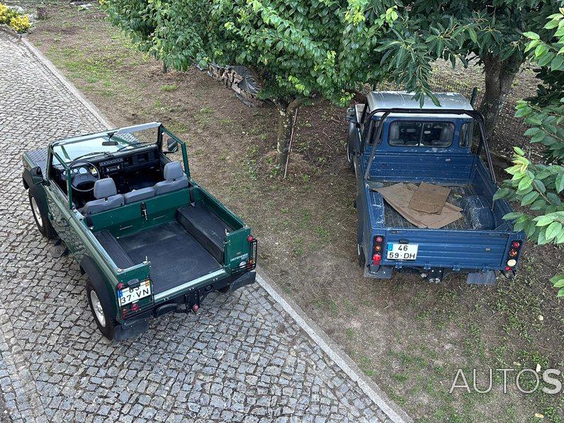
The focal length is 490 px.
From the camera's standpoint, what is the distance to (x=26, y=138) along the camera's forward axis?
11020 millimetres

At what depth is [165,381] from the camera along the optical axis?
5.92m

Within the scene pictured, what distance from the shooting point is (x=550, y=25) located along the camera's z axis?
471cm

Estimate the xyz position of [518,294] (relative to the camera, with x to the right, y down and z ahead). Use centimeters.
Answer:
(359, 125, 748)

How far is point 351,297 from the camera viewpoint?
737cm

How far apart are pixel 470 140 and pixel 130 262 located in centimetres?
580

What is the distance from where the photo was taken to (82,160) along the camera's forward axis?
7.08 metres

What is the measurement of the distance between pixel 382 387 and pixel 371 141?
13.6 ft

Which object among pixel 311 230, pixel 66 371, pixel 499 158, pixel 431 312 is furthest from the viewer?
pixel 499 158

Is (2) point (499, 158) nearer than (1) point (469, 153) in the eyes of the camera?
No

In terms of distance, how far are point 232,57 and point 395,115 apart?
2.87m

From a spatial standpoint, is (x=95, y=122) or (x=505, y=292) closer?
(x=505, y=292)

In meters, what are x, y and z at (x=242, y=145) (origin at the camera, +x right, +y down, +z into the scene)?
(-0.88, -1.50, 11.14)

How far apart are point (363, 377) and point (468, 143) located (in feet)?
14.4

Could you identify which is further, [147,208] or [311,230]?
[311,230]

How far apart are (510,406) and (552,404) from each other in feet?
1.76

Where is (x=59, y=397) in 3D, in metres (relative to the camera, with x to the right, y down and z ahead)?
(-2.56, 2.14, 5.70)

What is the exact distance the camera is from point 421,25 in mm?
7074

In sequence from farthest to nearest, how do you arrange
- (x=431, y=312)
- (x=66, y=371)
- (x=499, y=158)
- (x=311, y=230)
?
(x=499, y=158) > (x=311, y=230) > (x=431, y=312) > (x=66, y=371)

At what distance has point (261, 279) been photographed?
298 inches

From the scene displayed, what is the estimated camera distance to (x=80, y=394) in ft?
18.8

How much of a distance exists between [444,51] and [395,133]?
73.1 inches

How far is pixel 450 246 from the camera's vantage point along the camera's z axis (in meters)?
6.48
